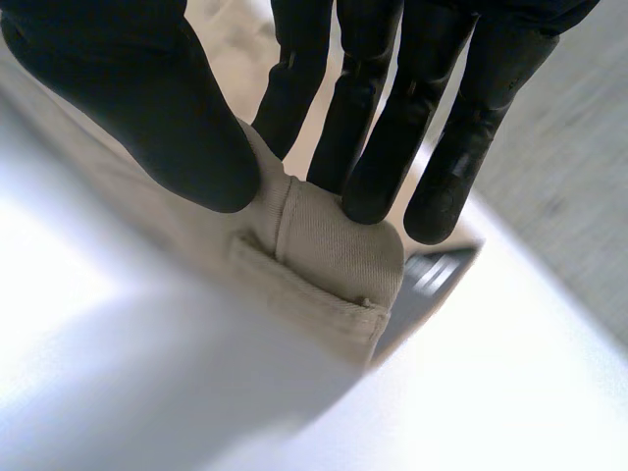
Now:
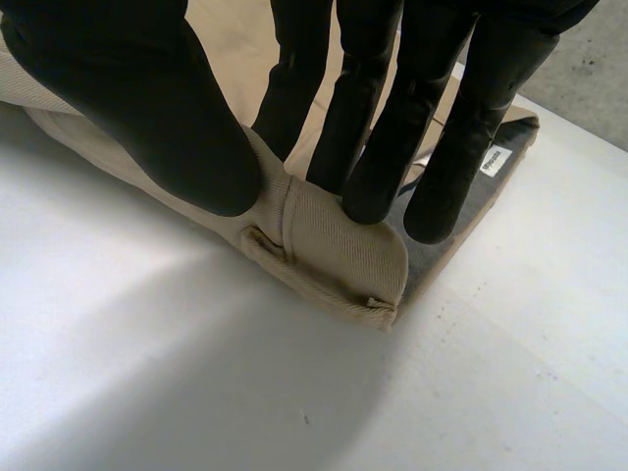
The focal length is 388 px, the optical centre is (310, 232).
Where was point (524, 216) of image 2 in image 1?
[423, 379]
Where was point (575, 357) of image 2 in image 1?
out of view
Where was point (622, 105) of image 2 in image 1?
[574, 253]
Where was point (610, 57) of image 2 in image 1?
[573, 206]
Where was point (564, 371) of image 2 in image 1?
out of view
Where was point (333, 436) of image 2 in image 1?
out of view
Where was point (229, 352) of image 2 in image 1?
out of view
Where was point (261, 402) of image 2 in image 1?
out of view
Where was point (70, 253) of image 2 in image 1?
out of view
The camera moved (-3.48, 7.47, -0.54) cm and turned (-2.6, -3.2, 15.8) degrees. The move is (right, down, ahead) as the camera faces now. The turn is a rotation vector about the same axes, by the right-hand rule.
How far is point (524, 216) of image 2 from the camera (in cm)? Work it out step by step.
In image 1: (423, 379)
Lens distortion: small
Without the rotation = (423, 379) rotated by (2.6, 3.2, -15.8) degrees = (479, 323)
Disparity in y = 323 − 216 = 107 px
Pixels from centre = 323 − 232 = 91 px
Depth = (focal length × move down − pixels from centre × move ahead) ÷ disparity = (388 × 7.47 − 91 × (-0.54)) ÷ 107 = (2898.36 − (-49.14)) ÷ 107 = 2947.5 ÷ 107 = 27.5 cm
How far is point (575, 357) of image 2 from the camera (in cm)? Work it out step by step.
In image 1: out of view, so can't triangulate
Estimated depth ≈ 17.7 cm
